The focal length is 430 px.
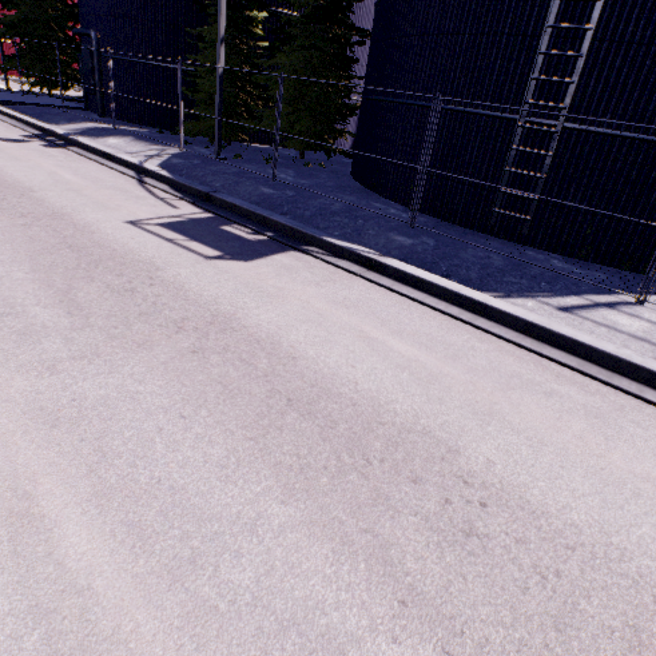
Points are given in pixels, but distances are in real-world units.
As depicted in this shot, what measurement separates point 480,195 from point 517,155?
1.34 metres

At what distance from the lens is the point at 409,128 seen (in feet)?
40.0

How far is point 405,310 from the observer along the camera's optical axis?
649 centimetres

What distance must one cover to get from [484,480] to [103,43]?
26416mm

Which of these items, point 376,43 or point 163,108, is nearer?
point 376,43

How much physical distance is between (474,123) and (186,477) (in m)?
10.7

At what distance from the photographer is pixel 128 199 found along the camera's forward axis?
9783mm

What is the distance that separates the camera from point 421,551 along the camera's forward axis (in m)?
3.07

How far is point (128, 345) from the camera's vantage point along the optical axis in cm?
480

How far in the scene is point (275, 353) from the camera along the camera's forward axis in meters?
5.02

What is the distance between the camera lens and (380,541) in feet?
10.2

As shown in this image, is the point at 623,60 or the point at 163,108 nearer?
the point at 623,60

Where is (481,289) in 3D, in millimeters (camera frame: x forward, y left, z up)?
(8039, -2984, 771)

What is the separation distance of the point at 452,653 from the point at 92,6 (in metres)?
28.2

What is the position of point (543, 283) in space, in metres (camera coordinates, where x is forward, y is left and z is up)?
(8.28, -4.34, 0.91)

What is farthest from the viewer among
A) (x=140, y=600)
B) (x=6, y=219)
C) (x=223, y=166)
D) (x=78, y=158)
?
(x=223, y=166)

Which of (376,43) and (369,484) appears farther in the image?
(376,43)

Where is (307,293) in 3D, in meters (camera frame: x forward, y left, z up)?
(6.59, 0.29, 0.56)

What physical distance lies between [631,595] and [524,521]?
75cm

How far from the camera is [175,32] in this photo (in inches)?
755

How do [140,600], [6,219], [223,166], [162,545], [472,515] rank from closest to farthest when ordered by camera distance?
1. [140,600]
2. [162,545]
3. [472,515]
4. [6,219]
5. [223,166]

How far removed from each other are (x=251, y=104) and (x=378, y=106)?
7.60m

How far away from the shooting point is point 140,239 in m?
7.65
